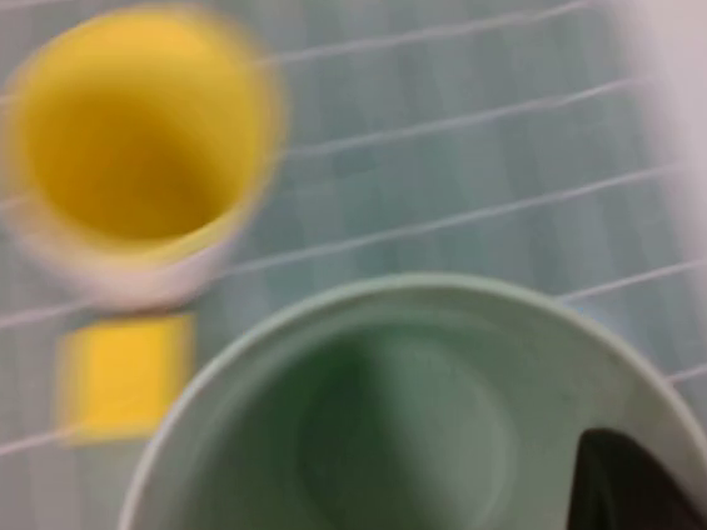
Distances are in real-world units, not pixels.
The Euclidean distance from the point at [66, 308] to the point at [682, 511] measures 10.5 inches.
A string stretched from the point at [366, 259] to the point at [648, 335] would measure 5.5 inches.
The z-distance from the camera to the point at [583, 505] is 4.3 inches.
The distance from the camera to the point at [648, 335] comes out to 14.2 inches.
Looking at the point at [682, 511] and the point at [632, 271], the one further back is the point at [632, 271].
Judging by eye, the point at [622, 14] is 15.6 inches from the camera.
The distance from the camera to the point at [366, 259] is 13.3 inches.
